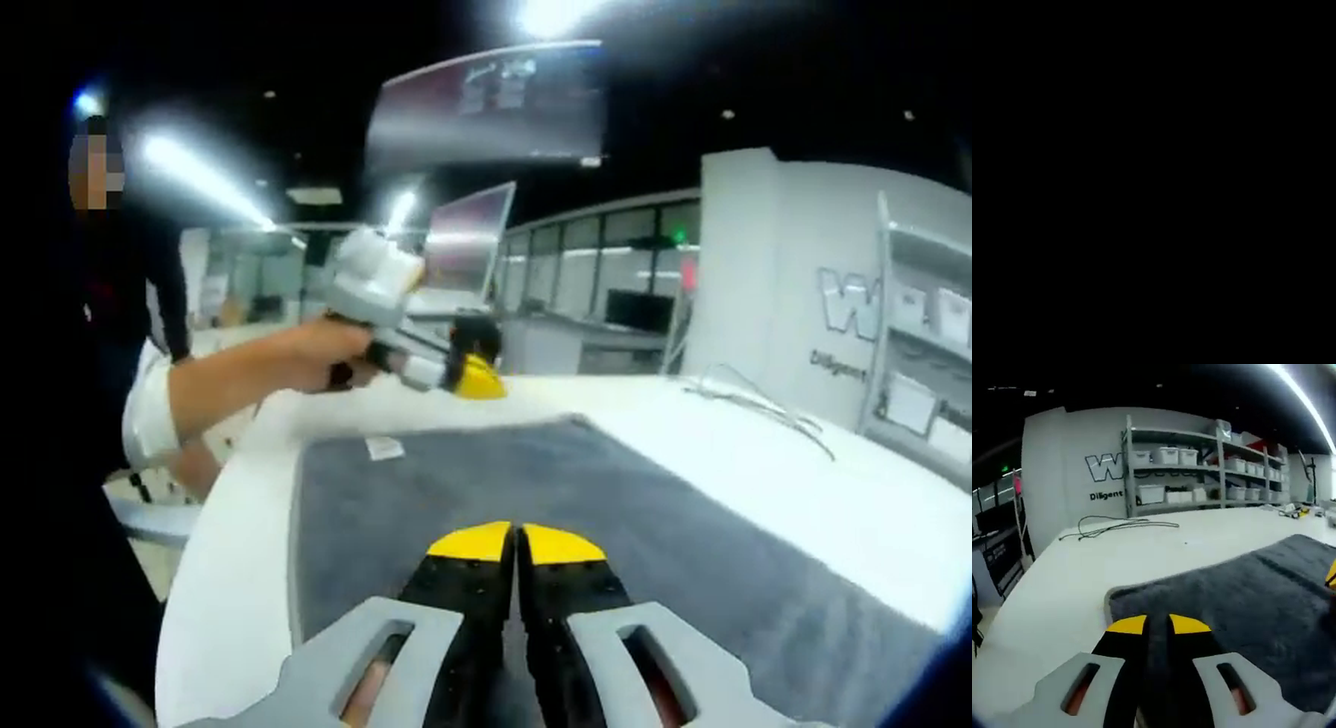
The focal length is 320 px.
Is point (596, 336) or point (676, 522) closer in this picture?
point (676, 522)

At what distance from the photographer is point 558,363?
234.4 cm

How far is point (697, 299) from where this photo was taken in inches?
92.19

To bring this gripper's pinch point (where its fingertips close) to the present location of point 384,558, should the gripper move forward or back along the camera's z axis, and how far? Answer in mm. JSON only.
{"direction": "forward", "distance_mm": 29}

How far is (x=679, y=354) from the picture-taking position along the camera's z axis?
2.523m

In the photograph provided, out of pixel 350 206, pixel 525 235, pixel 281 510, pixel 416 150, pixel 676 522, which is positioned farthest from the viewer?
pixel 525 235

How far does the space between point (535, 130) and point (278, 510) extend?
694mm

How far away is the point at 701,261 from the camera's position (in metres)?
2.277

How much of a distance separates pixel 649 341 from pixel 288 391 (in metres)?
2.524

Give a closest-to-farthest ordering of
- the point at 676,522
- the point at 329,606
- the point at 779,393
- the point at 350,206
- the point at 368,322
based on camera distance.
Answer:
the point at 329,606 < the point at 676,522 < the point at 368,322 < the point at 779,393 < the point at 350,206

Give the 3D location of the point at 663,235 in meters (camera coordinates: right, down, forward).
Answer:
(1.913, -1.697, 3.271)

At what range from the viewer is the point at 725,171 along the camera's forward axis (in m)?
1.879

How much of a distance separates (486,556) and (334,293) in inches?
9.49

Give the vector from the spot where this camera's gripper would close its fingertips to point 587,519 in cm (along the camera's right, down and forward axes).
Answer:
(5.0, 5.1, 9.1)

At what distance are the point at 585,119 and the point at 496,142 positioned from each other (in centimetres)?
18.5

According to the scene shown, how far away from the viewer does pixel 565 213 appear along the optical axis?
184.09 inches

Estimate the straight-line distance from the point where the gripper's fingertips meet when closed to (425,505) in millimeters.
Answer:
118

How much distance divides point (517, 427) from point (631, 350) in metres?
2.251

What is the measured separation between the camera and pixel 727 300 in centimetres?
210.1

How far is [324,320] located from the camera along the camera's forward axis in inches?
9.76

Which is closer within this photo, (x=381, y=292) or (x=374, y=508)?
(x=374, y=508)

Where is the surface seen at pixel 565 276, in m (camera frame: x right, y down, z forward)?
(0.964, -1.615, 4.881)

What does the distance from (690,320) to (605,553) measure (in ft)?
9.048

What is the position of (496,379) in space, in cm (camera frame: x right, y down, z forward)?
(-0.8, 0.1, 29.9)

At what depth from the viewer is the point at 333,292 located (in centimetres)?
23.9

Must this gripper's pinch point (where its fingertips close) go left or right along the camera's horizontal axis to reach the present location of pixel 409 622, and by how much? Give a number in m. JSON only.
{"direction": "left", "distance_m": 0.032}

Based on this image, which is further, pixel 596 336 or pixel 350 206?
pixel 350 206
